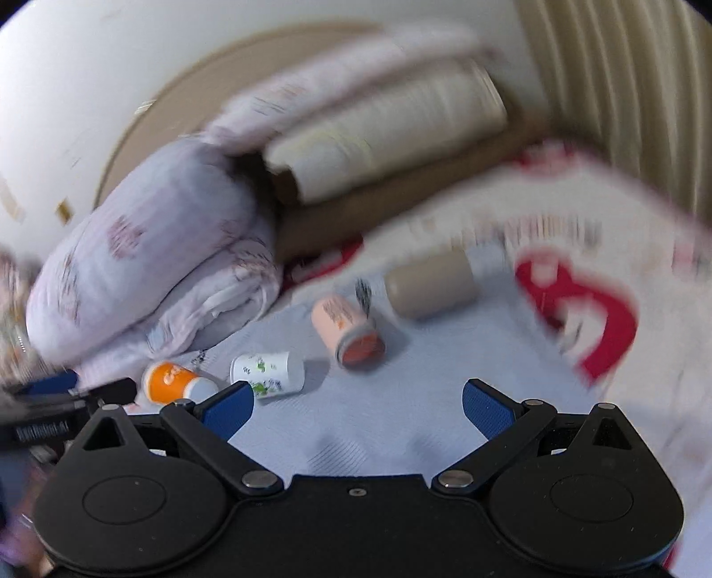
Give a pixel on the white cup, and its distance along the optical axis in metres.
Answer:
[269, 372], 0.387 metres

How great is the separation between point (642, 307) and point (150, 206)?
717 millimetres

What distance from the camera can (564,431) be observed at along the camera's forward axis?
2.96 inches

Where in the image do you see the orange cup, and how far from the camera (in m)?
(176, 383), 0.434 m

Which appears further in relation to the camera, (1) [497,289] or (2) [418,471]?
(1) [497,289]

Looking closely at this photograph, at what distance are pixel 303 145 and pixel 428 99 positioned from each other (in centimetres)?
24.4

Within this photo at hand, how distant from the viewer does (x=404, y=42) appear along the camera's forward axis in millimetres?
469

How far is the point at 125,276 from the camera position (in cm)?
47.1

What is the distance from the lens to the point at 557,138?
0.612 meters

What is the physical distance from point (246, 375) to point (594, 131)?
1.208 m

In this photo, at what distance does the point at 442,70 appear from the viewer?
0.495 metres

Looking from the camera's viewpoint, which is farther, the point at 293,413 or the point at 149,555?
the point at 293,413

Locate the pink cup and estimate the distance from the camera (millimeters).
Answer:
(347, 329), 370 millimeters

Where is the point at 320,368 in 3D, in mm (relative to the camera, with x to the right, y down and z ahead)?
(-49, 78, 429)

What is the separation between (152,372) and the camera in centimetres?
46.1

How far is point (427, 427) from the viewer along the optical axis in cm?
31.1

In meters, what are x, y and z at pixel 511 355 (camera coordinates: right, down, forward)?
(0.164, 0.049, 0.327)

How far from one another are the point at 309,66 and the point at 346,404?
626 millimetres

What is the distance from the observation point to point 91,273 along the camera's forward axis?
46.0 centimetres

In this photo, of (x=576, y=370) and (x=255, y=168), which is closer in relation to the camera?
(x=576, y=370)
